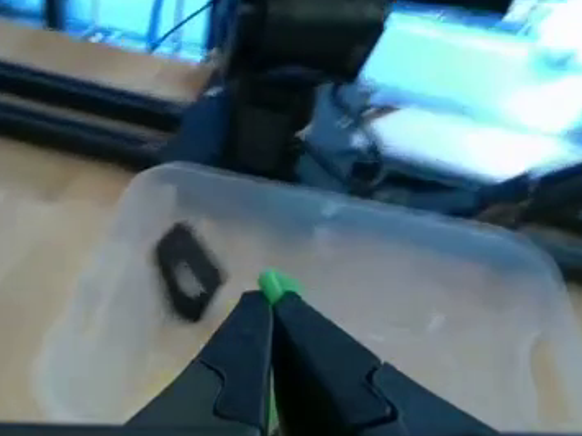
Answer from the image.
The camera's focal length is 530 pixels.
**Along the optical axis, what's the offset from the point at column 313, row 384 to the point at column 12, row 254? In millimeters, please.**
Around 216 millimetres.

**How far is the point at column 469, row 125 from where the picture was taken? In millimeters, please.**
Around 506 millimetres.

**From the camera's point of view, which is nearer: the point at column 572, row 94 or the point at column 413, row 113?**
The point at column 413, row 113.

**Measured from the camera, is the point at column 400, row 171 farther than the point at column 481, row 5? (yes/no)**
No.

